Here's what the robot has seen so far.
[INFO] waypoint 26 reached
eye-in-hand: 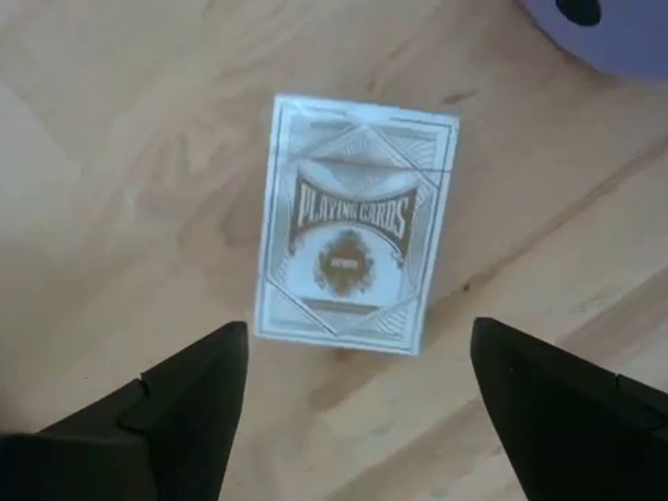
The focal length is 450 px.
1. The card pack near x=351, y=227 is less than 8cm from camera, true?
No.
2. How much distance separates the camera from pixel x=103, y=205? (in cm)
18
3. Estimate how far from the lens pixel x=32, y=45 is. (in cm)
17
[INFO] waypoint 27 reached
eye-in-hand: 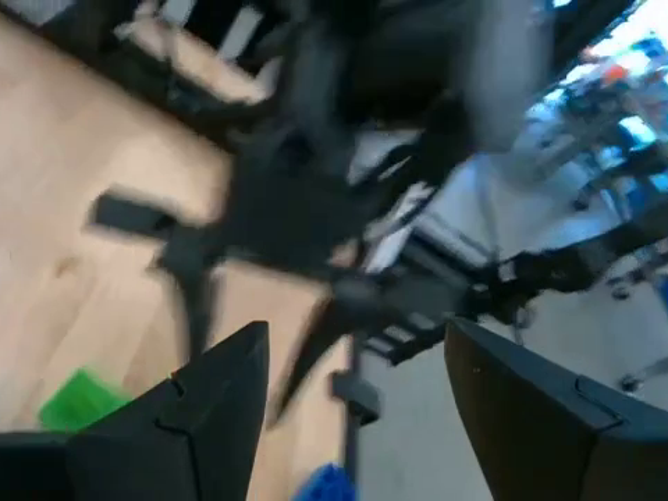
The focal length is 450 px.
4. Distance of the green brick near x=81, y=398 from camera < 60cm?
Yes.
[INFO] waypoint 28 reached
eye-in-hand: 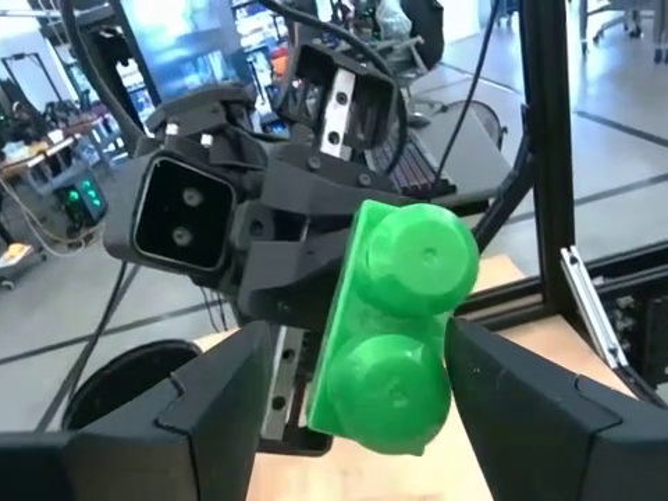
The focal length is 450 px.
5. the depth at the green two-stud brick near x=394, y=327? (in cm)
11
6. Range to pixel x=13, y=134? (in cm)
419
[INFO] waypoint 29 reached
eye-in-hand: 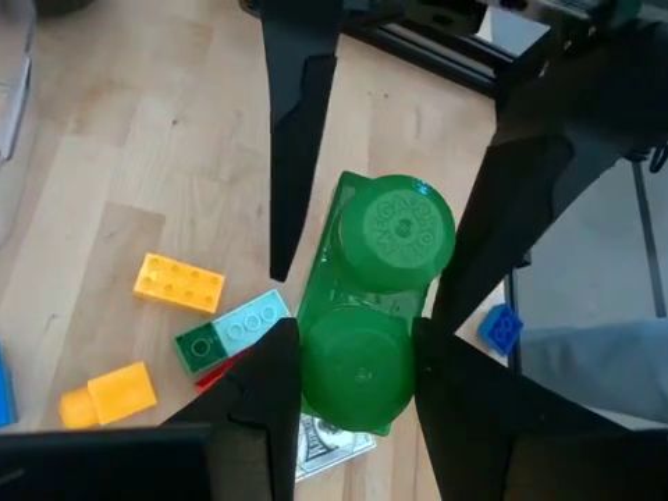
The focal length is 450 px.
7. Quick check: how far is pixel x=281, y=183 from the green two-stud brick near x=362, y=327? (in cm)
4
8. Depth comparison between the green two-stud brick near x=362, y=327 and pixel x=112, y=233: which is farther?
pixel x=112, y=233
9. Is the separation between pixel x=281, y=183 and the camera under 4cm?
No.
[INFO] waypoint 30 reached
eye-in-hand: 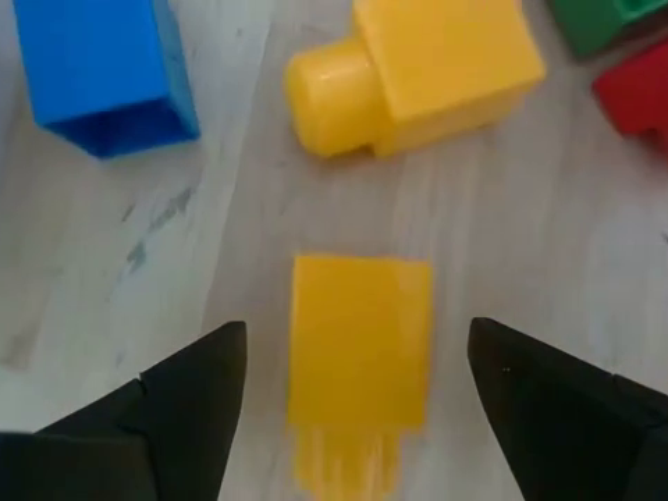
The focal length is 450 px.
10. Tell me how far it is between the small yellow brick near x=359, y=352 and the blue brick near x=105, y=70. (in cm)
8
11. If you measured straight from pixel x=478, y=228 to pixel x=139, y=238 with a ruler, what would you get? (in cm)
10
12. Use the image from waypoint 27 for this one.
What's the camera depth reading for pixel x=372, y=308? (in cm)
22
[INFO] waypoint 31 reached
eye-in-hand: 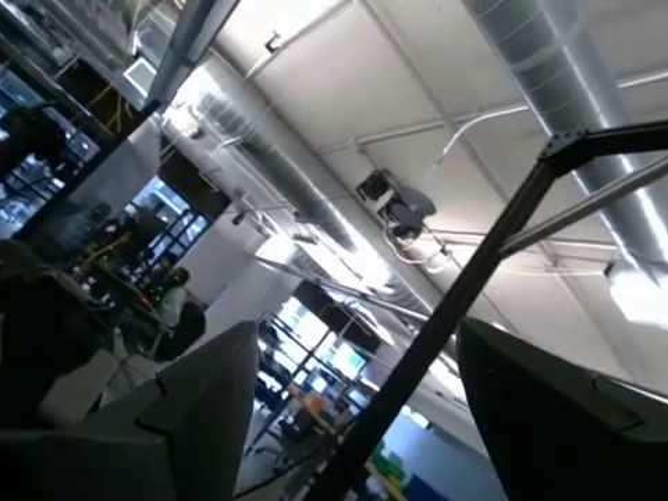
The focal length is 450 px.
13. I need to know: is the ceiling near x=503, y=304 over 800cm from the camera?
No.
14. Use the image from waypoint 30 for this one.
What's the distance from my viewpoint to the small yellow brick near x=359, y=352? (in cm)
10
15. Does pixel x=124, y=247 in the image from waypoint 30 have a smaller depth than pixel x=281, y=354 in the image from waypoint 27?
Yes.
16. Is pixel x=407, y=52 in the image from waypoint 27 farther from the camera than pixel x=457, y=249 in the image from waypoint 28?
Yes.
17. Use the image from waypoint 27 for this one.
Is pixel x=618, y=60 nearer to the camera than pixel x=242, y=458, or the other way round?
pixel x=242, y=458
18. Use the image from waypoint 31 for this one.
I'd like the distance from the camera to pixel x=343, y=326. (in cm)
523
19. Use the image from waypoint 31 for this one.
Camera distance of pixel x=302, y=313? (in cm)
509
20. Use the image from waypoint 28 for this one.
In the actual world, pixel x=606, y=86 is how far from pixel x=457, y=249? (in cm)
449
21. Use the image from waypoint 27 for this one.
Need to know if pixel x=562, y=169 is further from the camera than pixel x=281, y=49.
Yes.
